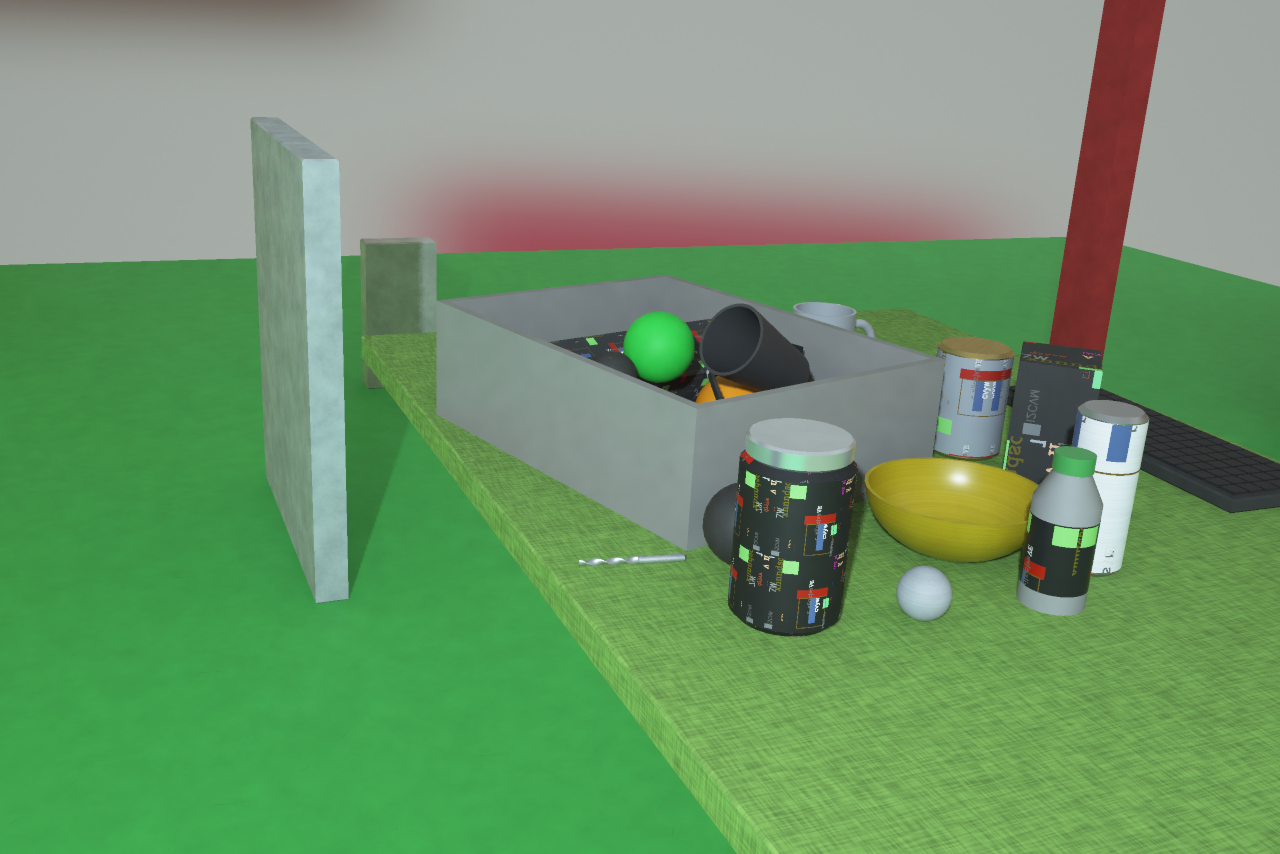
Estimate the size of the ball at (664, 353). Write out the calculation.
Real size: about 6.4 cm
Edge pixels: (640, 317), (679, 375)
Apparent size = sqrt((679 - 640)^2 + (375 - 317)^2) = 70 px
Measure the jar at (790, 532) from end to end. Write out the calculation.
Real size: about 15.1 cm
Edge pixels: (781, 635), (802, 419)
Apparent size = sqrt((802 - 781)^2 + (635 - 419)^2) = 217 px
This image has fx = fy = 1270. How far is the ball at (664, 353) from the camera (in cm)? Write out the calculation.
Distance = focal length * real size / apparent size = 1270 * 6.4 / 70 = 116.1 cm
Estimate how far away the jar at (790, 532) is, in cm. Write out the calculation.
Distance = focal length * real size / apparent size = 1270 * 15.1 / 217 = 88.4 cm
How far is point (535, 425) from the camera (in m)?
1.17
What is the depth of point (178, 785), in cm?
184.6
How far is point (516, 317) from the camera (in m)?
1.33
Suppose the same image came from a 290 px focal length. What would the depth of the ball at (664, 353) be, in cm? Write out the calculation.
Distance = focal length * real size / apparent size = 290 * 6.4 / 70 = 26.5 cm
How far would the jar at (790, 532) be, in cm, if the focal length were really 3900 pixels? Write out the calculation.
Distance = focal length * real size / apparent size = 3900 * 15.1 / 217 = 271.4 cm
